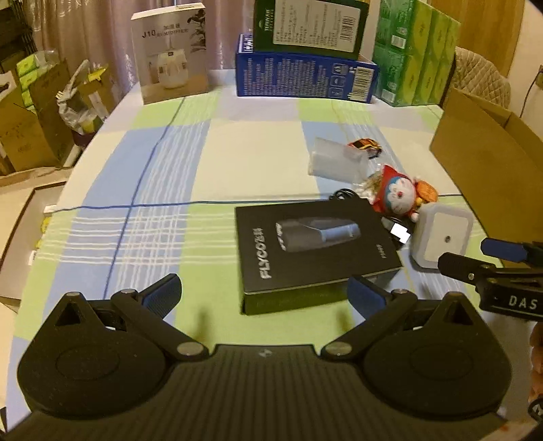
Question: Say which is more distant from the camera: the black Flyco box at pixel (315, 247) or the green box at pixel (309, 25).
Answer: The green box.

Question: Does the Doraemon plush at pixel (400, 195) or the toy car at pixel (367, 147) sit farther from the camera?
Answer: The toy car.

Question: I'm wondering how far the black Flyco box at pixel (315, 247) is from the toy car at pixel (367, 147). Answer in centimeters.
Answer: About 20.9 cm.

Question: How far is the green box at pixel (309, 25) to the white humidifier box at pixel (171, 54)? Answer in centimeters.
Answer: About 25.0 cm.

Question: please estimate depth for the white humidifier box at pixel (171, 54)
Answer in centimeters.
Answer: About 36.8 cm.

